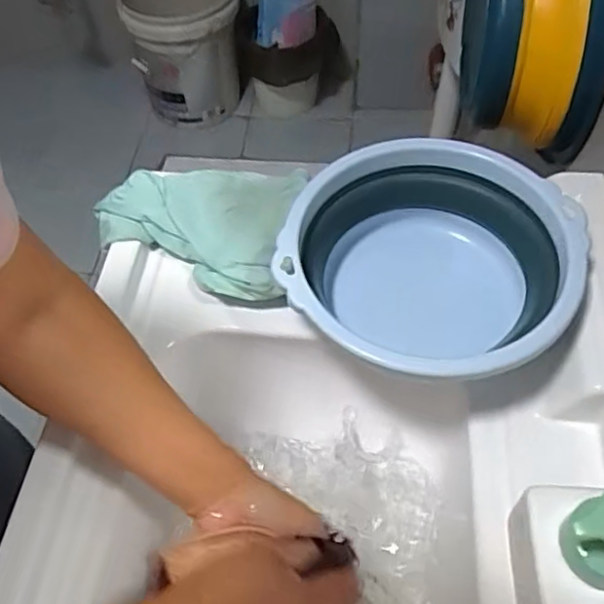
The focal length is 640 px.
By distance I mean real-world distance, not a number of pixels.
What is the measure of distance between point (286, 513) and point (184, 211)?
0.958ft

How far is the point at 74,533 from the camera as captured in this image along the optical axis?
1.572ft

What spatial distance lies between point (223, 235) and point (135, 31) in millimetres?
1234

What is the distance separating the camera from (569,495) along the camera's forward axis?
415mm

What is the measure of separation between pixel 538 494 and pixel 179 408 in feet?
0.804

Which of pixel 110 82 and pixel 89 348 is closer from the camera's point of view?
pixel 89 348

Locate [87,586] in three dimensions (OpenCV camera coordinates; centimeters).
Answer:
(-15.8, 20.8, 47.6)

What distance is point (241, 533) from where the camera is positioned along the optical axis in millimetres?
471

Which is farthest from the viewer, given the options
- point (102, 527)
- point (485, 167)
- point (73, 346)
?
point (485, 167)

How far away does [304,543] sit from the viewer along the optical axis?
467 millimetres

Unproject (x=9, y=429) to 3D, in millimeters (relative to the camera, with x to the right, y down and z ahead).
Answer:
(-341, 147, 739)

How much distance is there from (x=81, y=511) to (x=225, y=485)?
0.112 m

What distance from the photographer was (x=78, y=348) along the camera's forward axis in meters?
0.401

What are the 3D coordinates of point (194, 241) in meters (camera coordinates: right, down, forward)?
(-0.102, -0.058, 0.594)

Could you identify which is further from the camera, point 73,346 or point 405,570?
point 405,570

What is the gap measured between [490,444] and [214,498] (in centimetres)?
22.4

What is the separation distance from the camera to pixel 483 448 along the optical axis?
52.8 centimetres

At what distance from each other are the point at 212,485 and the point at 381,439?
19.1 centimetres

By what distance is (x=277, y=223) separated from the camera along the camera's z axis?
0.586 meters

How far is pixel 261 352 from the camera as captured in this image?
0.584 metres

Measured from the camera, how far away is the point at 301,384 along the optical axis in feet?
1.945

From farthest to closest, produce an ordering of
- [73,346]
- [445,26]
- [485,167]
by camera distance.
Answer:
[445,26]
[485,167]
[73,346]

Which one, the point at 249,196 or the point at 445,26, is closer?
the point at 249,196
